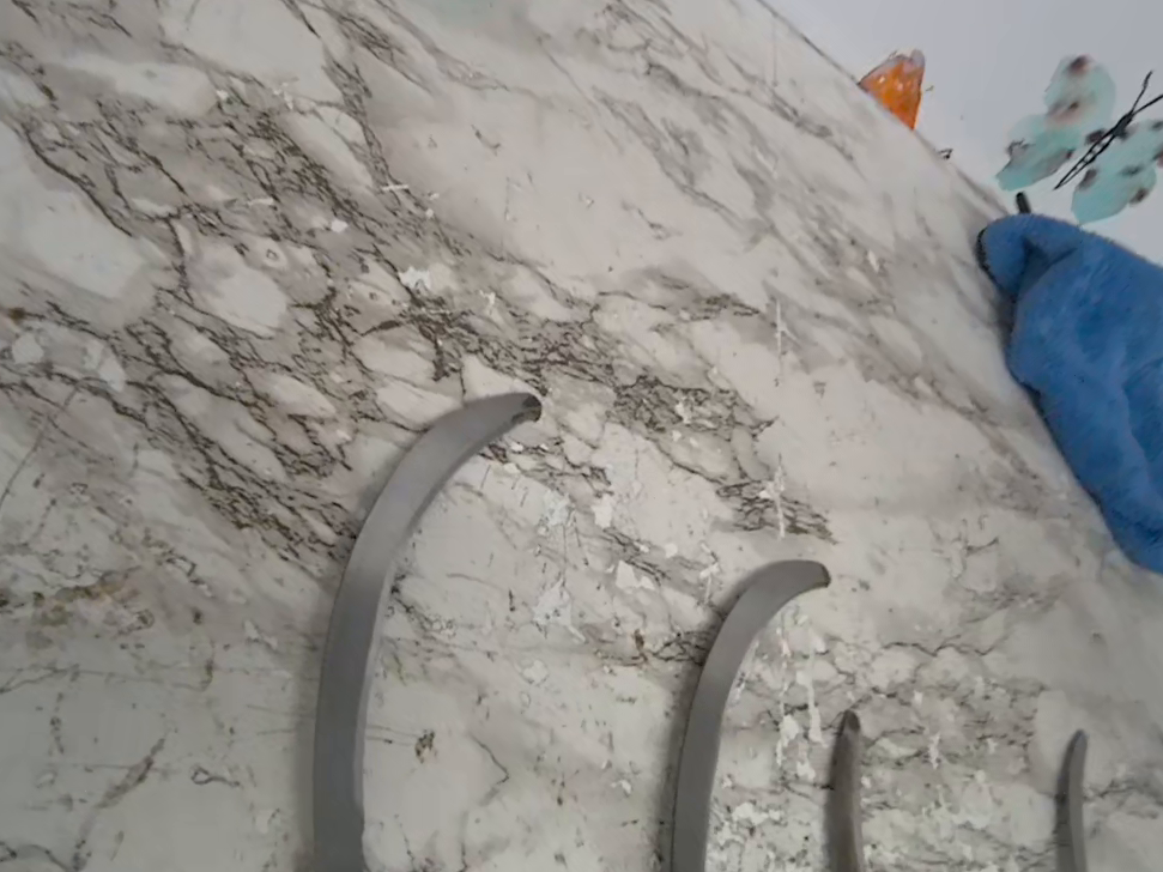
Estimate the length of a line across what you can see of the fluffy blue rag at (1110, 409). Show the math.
Actual size ≈ 20.2 cm
Edge pixels: (1065, 223), (1150, 569)
Apparent size = sqrt((1150 - 1065)^2 + (569 - 223)^2) = 356 px
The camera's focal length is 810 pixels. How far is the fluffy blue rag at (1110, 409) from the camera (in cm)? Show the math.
Depth = focal length * actual size / apparent size = 810 * 20.2 / 356 = 46.0 cm
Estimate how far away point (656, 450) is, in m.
0.314
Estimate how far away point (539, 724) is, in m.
0.247
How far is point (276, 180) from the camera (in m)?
0.265
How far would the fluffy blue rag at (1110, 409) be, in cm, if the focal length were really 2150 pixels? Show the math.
Depth = focal length * actual size / apparent size = 2150 * 20.2 / 356 = 122.0 cm
